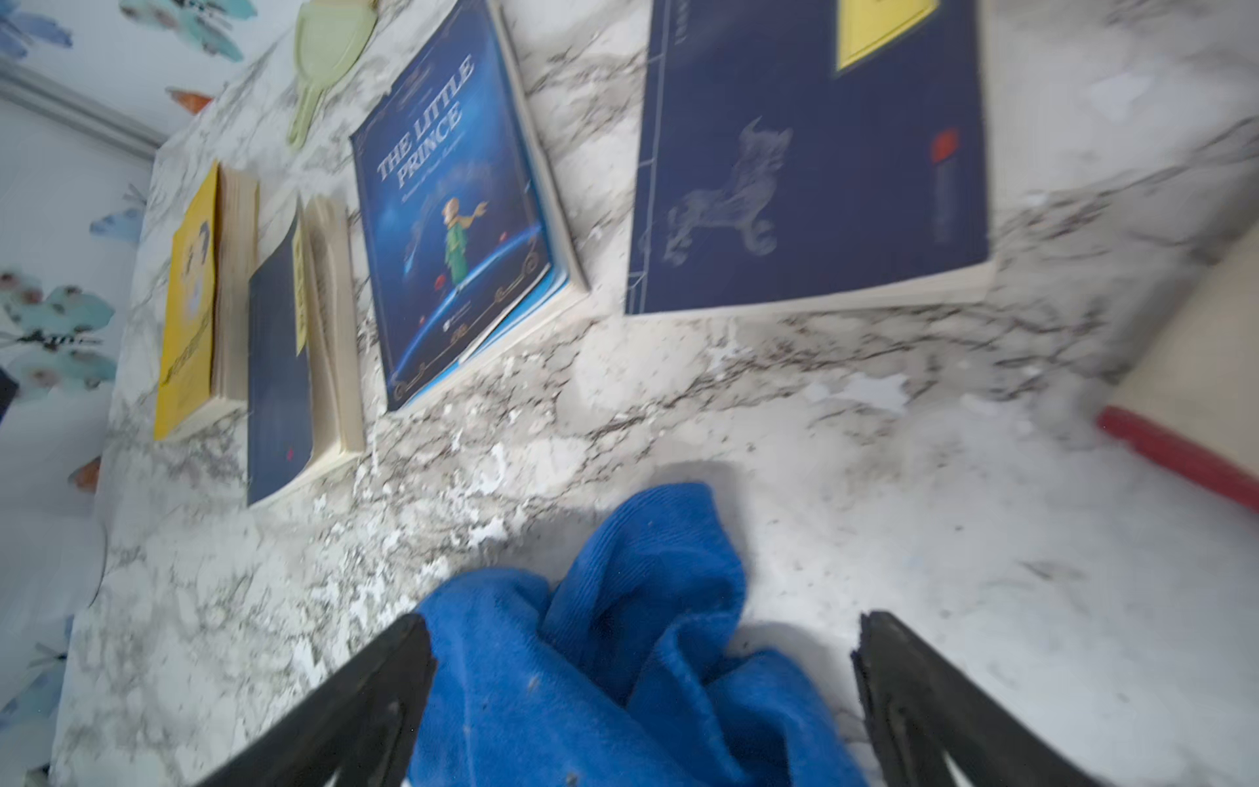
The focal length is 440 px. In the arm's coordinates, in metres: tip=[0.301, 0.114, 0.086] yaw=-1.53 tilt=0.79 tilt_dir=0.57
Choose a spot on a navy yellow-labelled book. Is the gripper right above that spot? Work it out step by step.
Navy yellow-labelled book: at (303, 351)
Spot straight below the gripper: (726, 581)
Gap right in the picture ≈ -0.283 m
Gap up in the picture ≈ 0.114 m
Picture right, in the arm's axes = (cos(yaw), sin(yaw)) = (cos(-1.53), sin(-1.53)) = (0.041, -0.999)
Picture up, in the arm's axes = (-sin(yaw), cos(yaw)) = (0.999, 0.041)
Move = gap right × picture right + gap up × picture up = -0.283 × (0.041, -0.999) + 0.114 × (0.999, 0.041) = (0.102, 0.287) m
Target = tip + move = (0.301, 0.114) + (0.102, 0.287) = (0.403, 0.401) m
Length of the move = √(0.102² + 0.287²) = 0.305 m
Lined up (within 0.02 m)? 0.305 ≥ 0.02, so no
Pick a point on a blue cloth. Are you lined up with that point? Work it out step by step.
Blue cloth: at (587, 686)
Spot straight below the gripper: (726, 581)
Gap right in the picture ≈ -0.036 m
Gap up in the picture ≈ -0.028 m
Picture right, in the arm's axes = (cos(yaw), sin(yaw)) = (cos(-1.53), sin(-1.53)) = (0.041, -0.999)
Picture up, in the arm's axes = (-sin(yaw), cos(yaw)) = (0.999, 0.041)
Move = gap right × picture right + gap up × picture up = -0.036 × (0.041, -0.999) + (-0.028) × (0.999, 0.041) = (-0.029, 0.035) m
Target = tip + move = (0.301, 0.114) + (-0.029, 0.035) = (0.272, 0.149) m
Length of the move = √((-0.029)² + 0.035²) = 0.045 m
Lined up (within 0.02 m)? 0.045 ≥ 0.02, so no
